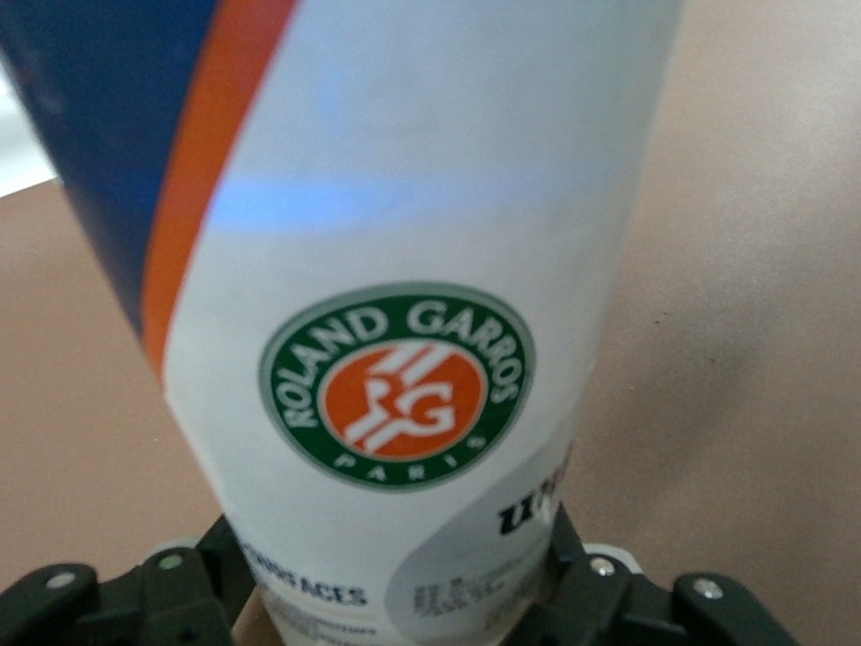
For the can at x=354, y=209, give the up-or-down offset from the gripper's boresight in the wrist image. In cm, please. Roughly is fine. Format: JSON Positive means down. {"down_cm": -8}
